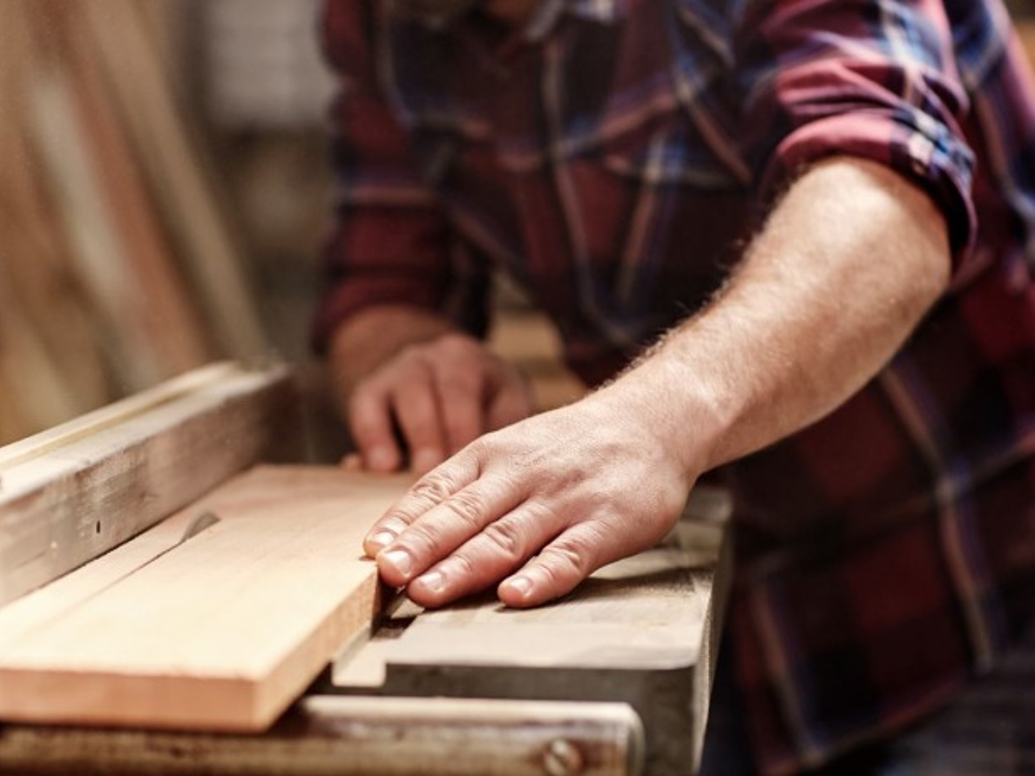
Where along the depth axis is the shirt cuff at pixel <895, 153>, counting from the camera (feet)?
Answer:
4.9 feet from the camera.
